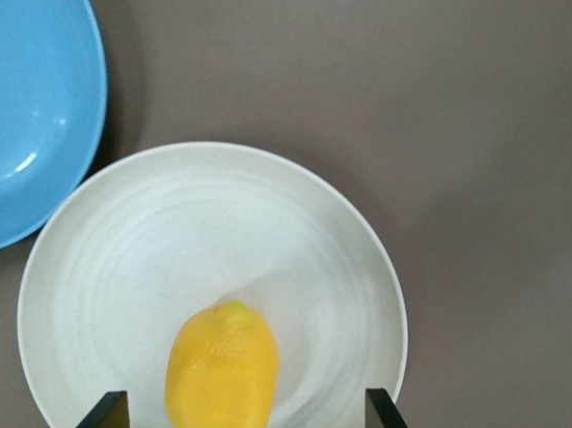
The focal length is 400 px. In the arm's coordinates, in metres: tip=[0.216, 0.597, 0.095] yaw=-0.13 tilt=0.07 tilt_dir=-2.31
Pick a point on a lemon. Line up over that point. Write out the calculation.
Lemon: at (221, 377)
Spot straight below the gripper: (253, 360)
Gap right in the picture ≈ -0.014 m
Gap up in the picture ≈ -0.005 m
Picture right, in the arm's axes = (cos(yaw), sin(yaw)) = (cos(-0.13), sin(-0.13)) = (0.992, -0.130)
Picture up, in the arm's axes = (-sin(yaw), cos(yaw)) = (0.130, 0.992)
Move = gap right * picture right + gap up * picture up = -0.014 * (0.992, -0.130) + (-0.005) * (0.130, 0.992) = (-0.015, -0.003) m
Target = tip + move = (0.216, 0.597) + (-0.015, -0.003) = (0.201, 0.594) m
Length of the move = sqrt((-0.015)^2 + (-0.003)^2) = 0.015 m
Lined up to begin with (within 0.02 m)? 0.015 < 0.02, so yes
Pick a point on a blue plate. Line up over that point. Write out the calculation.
Blue plate: at (23, 77)
Spot straight below the gripper: (253, 360)
Gap right in the picture ≈ -0.132 m
Gap up in the picture ≈ 0.147 m
Picture right, in the arm's axes = (cos(yaw), sin(yaw)) = (cos(-0.13), sin(-0.13)) = (0.992, -0.130)
Picture up, in the arm's axes = (-sin(yaw), cos(yaw)) = (0.130, 0.992)
Move = gap right * picture right + gap up * picture up = -0.132 * (0.992, -0.130) + 0.147 * (0.130, 0.992) = (-0.112, 0.163) m
Target = tip + move = (0.216, 0.597) + (-0.112, 0.163) = (0.104, 0.760) m
Length of the move = sqrt((-0.112)^2 + 0.163^2) = 0.198 m
Lined up to begin with (within 0.02 m)? 0.198 >= 0.02, so no
